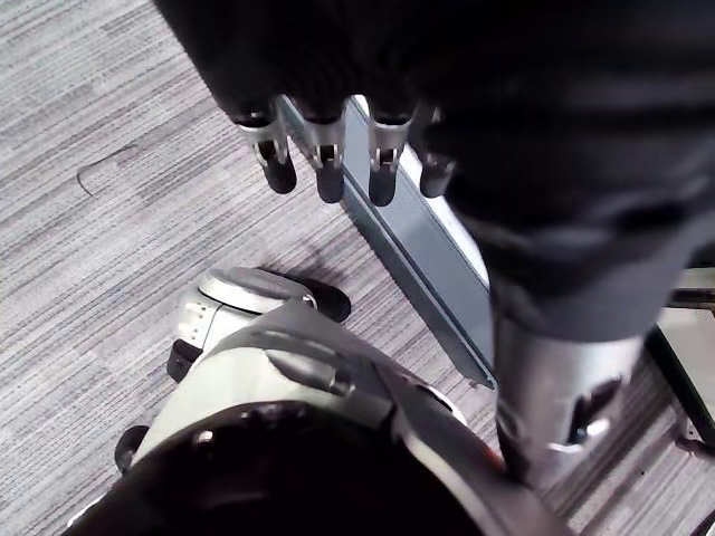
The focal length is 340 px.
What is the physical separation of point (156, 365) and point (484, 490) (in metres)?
0.59

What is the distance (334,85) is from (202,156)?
0.57 metres

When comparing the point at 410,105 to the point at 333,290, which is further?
the point at 333,290

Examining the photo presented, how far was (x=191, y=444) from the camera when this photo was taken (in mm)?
106

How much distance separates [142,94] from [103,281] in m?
0.31

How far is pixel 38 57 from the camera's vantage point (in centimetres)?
52.4

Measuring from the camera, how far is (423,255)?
482 mm

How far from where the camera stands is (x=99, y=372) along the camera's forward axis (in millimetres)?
522

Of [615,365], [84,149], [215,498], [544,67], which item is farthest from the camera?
[84,149]

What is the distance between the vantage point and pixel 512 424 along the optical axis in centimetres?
9.0

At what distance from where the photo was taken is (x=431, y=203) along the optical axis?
48.7 cm

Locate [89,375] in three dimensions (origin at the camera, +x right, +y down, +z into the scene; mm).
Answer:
(-426, 151, 519)

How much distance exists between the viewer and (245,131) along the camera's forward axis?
12.8 centimetres

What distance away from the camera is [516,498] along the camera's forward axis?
91 mm

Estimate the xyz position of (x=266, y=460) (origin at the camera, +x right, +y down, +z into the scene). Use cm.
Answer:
(-3.1, 5.6, 10.4)

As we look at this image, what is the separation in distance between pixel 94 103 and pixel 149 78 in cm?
9.3

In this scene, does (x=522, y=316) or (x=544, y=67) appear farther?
(x=522, y=316)

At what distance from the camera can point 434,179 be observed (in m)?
0.17

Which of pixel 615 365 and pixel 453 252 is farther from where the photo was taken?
pixel 453 252

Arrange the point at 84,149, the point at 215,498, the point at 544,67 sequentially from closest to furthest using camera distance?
the point at 544,67, the point at 215,498, the point at 84,149

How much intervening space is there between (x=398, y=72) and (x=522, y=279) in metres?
0.05

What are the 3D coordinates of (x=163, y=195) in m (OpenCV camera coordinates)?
(-0.333, -0.133, 0.555)

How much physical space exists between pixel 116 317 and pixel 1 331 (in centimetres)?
15.5
